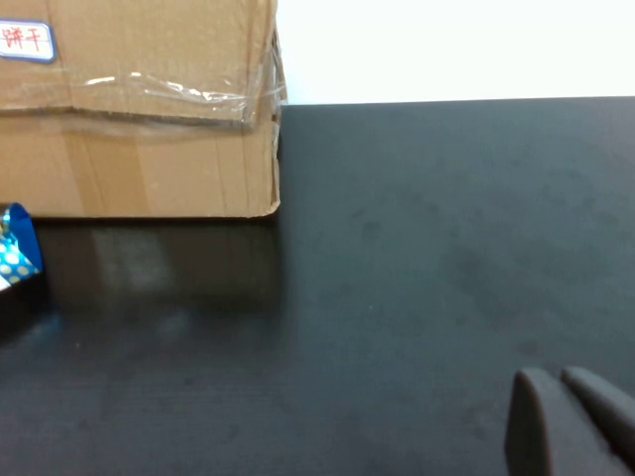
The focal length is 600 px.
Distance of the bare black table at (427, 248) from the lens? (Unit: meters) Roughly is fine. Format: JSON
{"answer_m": 0.44}
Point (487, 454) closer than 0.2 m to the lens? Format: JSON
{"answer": false}
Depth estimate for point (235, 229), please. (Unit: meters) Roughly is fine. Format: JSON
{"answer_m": 0.45}
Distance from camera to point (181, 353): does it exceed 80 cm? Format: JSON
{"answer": false}
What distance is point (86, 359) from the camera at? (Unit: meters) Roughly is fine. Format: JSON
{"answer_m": 0.35}
